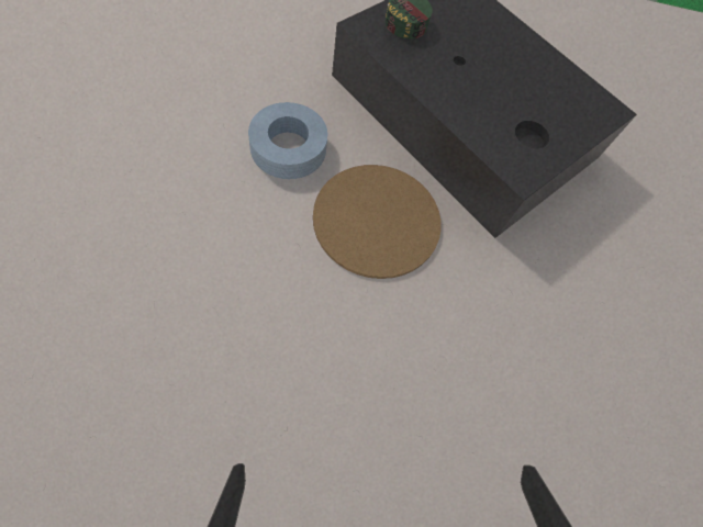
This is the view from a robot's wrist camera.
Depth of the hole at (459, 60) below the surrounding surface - 0.005 meters
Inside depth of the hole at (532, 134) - 0.009 meters
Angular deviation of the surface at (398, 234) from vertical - 90°
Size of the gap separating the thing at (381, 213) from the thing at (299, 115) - 0.015 meters
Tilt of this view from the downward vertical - 26°
